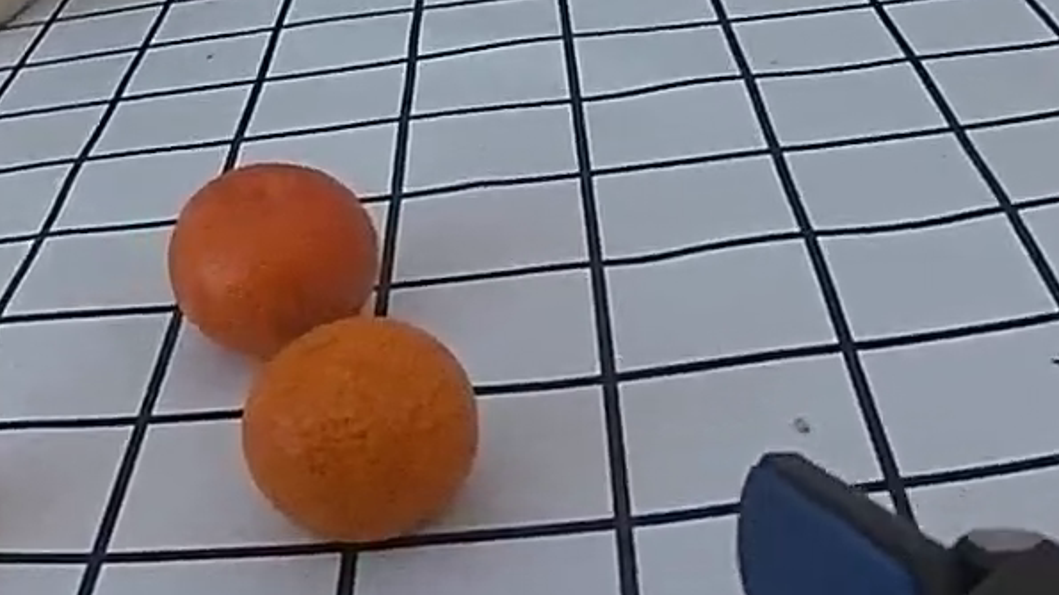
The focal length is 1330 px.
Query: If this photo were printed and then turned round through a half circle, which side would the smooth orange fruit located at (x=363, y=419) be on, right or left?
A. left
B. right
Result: B.
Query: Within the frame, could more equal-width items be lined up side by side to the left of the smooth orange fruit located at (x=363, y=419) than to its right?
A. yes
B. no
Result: B.
